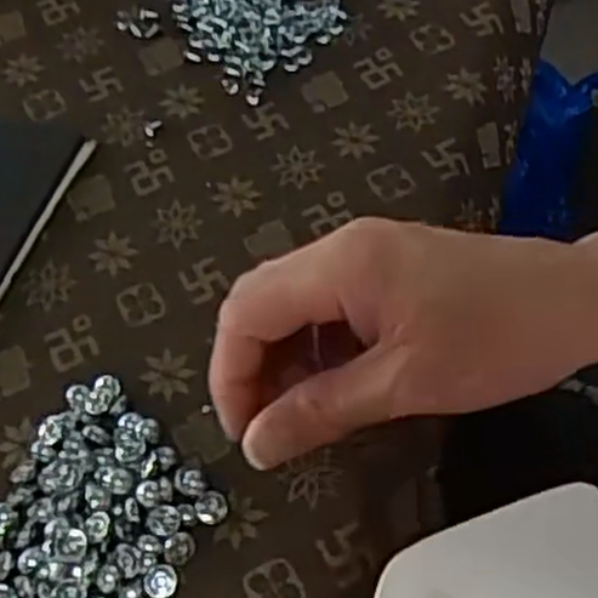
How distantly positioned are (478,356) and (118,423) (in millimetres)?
153

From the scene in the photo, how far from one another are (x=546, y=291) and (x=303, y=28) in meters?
0.23

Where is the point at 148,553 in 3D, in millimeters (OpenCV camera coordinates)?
(-56, 94, 348)

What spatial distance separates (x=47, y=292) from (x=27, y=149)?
84 mm

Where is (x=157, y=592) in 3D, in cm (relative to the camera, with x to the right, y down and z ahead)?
(-5.2, 10.7, 34.4)

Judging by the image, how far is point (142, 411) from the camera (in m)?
0.38

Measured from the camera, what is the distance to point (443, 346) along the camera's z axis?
0.984ft

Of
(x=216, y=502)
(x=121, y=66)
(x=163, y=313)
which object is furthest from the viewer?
(x=121, y=66)

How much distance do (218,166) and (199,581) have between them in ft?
0.63

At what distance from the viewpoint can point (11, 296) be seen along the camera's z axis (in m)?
0.41

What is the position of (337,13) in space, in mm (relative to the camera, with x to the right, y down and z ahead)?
(21, -151, 471)

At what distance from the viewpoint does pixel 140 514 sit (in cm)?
35.3

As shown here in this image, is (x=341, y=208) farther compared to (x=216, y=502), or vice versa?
(x=341, y=208)

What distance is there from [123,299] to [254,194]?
77mm

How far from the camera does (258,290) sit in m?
0.31

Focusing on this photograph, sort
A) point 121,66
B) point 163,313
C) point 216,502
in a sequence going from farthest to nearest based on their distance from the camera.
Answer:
point 121,66
point 163,313
point 216,502

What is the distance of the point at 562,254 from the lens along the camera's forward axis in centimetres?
30.3

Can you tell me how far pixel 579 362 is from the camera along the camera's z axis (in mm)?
309

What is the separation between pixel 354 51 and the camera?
463mm

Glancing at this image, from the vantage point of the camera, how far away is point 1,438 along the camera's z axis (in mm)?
383

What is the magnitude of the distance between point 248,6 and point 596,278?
259mm
